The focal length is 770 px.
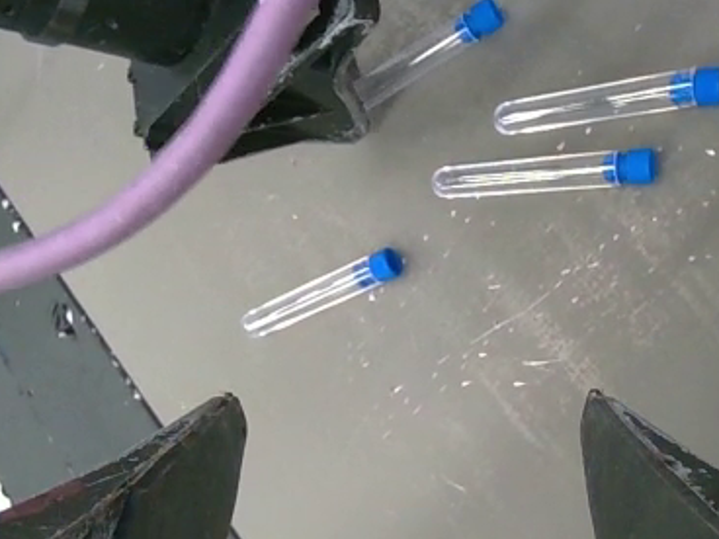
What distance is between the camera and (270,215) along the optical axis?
1.199 ft

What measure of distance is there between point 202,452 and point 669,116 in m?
0.220

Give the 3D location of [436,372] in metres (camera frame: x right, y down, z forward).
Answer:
(0.032, 0.043, 0.317)

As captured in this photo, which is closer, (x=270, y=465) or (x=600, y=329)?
(x=600, y=329)

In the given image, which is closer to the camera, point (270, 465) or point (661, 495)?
point (661, 495)

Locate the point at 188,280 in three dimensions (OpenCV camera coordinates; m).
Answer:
(-0.084, 0.006, 0.390)

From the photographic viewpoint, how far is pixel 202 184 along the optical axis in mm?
388

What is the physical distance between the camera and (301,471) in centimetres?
35.1

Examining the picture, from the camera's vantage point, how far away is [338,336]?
34.3 centimetres

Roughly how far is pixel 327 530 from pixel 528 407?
0.372 ft

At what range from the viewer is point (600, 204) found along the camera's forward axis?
28.4cm

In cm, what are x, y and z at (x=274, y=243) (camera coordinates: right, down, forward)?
(-3.9, -1.2, 36.3)

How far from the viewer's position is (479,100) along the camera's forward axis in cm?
31.2

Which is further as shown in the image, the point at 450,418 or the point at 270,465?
the point at 270,465

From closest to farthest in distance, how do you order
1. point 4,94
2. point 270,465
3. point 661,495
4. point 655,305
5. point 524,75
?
point 661,495
point 655,305
point 524,75
point 270,465
point 4,94

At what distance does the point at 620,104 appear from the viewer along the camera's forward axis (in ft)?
0.919

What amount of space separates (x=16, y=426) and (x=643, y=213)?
0.362 meters

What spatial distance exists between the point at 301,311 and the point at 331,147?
0.075m

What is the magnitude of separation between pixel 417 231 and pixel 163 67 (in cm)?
12.6

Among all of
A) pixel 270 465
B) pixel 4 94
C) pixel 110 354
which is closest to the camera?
pixel 270 465

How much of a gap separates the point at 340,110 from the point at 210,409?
0.184 m

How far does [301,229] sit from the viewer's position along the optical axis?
0.356 meters

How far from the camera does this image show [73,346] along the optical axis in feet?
1.410
